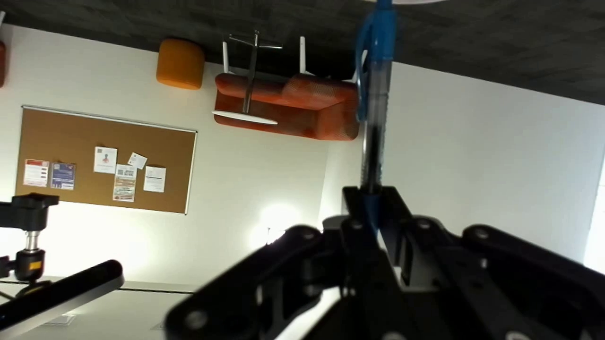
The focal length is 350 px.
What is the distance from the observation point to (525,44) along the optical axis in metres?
2.258

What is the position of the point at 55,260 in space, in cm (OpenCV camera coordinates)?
(-320.9, 114.9, 446.5)

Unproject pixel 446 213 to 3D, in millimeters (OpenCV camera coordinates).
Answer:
(1315, 391, 3229)

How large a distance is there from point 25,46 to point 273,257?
5387mm

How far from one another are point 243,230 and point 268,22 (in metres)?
2.835

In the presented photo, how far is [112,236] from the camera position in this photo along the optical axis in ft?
14.792

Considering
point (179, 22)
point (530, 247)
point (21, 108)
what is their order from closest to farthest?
point (530, 247)
point (179, 22)
point (21, 108)

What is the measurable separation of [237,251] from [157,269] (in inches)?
42.55

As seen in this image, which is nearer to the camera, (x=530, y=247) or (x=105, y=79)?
(x=530, y=247)

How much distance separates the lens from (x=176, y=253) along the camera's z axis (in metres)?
4.630

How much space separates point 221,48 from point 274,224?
2307mm

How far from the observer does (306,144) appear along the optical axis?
4.572 metres

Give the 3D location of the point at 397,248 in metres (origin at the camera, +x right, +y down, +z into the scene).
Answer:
(0.037, 0.031, 0.139)

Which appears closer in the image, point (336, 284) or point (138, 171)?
point (336, 284)

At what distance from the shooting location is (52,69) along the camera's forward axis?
4.163 metres

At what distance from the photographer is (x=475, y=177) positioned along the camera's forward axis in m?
3.221

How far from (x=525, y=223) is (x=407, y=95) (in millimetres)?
1713

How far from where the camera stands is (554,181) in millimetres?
3321

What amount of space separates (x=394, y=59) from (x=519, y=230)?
6.653 ft

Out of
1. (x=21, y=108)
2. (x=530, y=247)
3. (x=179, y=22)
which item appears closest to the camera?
(x=530, y=247)

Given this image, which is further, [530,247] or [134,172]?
[134,172]

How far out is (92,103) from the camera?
13.983 feet

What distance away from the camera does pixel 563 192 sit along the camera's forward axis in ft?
10.971
